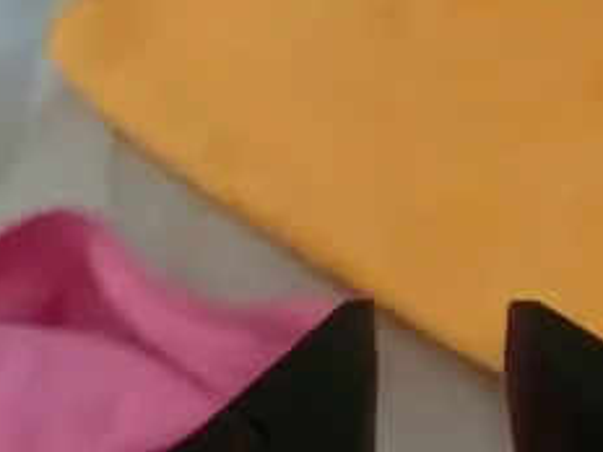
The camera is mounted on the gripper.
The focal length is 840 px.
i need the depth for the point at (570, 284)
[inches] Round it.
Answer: 9
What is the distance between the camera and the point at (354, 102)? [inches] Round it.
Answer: 12
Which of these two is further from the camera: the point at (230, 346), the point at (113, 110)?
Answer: point at (113, 110)
